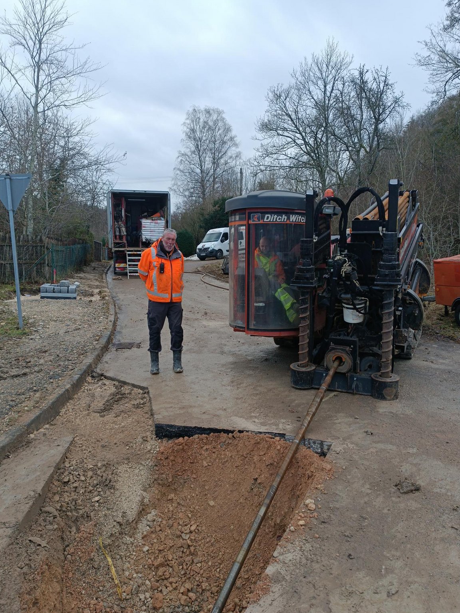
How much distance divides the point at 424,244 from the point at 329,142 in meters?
11.8

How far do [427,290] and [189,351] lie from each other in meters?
5.47

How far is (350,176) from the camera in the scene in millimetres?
25426

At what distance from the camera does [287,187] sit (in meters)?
29.4

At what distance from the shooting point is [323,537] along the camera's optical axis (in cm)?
292

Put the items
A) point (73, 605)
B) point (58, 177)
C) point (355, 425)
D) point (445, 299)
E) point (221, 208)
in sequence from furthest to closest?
1. point (221, 208)
2. point (58, 177)
3. point (445, 299)
4. point (355, 425)
5. point (73, 605)

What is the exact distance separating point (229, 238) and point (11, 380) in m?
3.42

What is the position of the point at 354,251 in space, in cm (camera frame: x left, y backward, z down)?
(-152, -568, -68)

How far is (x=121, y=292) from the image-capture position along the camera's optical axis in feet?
51.3

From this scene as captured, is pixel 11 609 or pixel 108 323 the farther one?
pixel 108 323

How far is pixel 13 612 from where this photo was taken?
2675 mm

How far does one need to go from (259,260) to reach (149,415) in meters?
2.34

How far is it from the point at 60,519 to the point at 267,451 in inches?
70.5

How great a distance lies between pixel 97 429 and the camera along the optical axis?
499 cm

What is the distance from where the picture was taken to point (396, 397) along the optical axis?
17.0 feet

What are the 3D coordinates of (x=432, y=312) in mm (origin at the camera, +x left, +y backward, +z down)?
(-4654, -10679, 127)

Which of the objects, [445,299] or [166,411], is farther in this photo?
[445,299]

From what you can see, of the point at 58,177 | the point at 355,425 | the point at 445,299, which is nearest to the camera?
the point at 355,425

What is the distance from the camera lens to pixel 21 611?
2.70 meters

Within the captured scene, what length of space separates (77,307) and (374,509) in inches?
386

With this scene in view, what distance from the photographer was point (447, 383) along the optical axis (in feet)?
19.1

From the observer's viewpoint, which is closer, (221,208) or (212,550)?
(212,550)

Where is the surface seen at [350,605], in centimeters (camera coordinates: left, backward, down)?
(-62, -239, 154)
